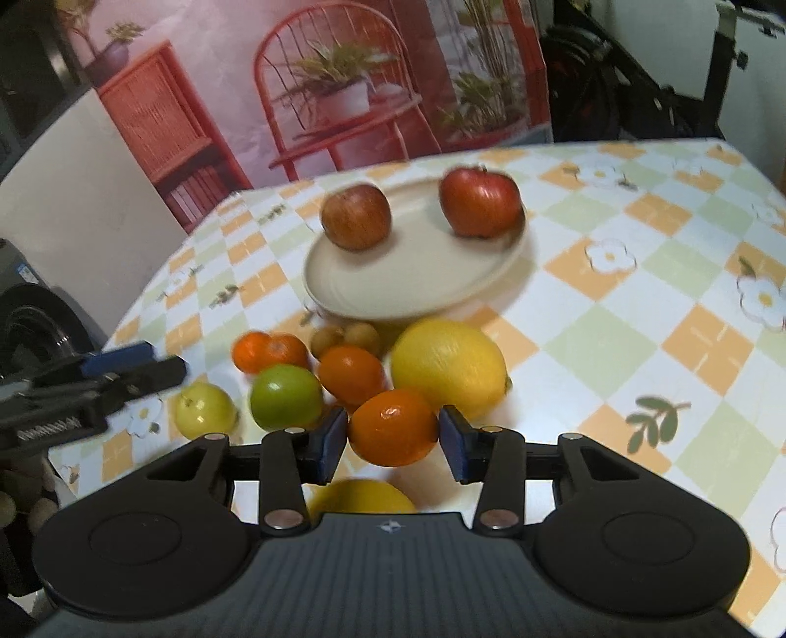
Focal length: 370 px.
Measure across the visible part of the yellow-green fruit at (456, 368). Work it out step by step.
Actual size ≈ 6.3 cm
Opposite edges: (399, 337), (503, 395)
Size in the image = √((503 − 399)² + (395 − 337)²) = 119 px
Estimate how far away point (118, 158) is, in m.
0.829
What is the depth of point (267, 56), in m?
0.661
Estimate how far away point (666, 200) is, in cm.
26.4
